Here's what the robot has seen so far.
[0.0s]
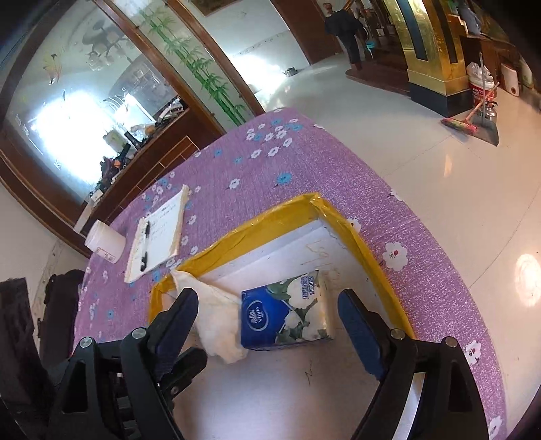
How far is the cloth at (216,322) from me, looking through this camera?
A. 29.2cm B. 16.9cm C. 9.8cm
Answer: B. 16.9cm
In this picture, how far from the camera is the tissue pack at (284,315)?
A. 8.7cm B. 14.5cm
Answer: B. 14.5cm
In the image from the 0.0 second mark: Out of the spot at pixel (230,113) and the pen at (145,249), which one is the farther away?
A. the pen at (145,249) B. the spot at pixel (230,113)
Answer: B. the spot at pixel (230,113)
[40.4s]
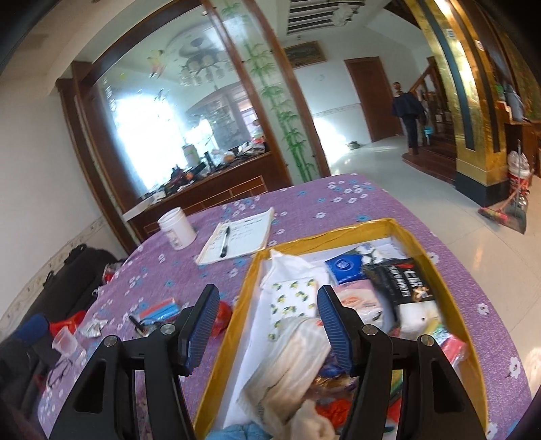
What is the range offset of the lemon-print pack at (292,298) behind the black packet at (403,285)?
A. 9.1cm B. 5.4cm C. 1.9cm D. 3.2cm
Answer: B. 5.4cm
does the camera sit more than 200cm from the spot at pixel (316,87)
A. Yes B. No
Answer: A. Yes
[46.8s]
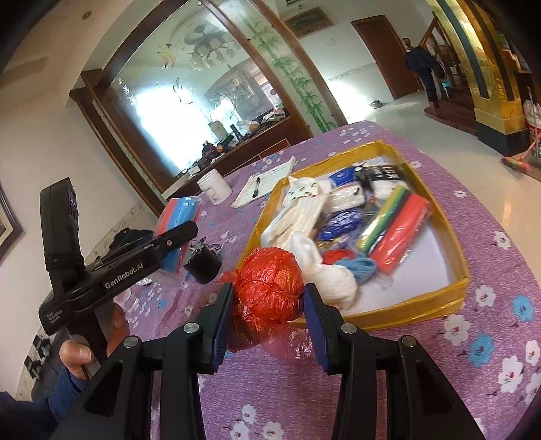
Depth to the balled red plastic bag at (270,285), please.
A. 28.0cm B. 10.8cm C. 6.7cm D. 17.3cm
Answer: B. 10.8cm
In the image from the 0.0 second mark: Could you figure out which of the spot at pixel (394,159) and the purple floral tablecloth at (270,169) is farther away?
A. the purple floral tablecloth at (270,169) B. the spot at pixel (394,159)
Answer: B. the spot at pixel (394,159)
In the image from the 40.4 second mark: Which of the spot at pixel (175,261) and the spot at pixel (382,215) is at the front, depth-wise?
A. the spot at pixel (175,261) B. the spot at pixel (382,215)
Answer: B. the spot at pixel (382,215)
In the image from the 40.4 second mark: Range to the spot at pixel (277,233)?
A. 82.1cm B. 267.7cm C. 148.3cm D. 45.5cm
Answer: D. 45.5cm
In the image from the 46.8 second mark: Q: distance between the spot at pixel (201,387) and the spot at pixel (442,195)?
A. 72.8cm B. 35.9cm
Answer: B. 35.9cm
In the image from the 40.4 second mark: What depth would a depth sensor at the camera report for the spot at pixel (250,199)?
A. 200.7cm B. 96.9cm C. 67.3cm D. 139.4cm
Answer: C. 67.3cm
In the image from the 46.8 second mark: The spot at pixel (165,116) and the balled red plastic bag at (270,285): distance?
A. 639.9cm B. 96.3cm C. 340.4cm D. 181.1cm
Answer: D. 181.1cm
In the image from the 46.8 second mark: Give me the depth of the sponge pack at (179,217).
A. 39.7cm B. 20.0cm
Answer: B. 20.0cm
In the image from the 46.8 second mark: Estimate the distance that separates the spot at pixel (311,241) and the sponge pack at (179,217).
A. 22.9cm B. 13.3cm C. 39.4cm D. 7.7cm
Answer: B. 13.3cm
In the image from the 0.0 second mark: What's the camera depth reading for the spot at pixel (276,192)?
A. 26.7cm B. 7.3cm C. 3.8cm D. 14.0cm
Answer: A. 26.7cm
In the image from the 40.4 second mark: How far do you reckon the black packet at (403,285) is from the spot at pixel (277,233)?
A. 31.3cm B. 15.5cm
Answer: A. 31.3cm
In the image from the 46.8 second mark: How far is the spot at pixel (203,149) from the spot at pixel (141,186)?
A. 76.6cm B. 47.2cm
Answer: A. 76.6cm
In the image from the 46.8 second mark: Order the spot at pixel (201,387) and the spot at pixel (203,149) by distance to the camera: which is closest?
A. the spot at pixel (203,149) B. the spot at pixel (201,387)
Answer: B. the spot at pixel (201,387)
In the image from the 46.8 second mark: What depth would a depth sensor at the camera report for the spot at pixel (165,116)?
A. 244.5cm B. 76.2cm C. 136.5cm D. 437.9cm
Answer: C. 136.5cm
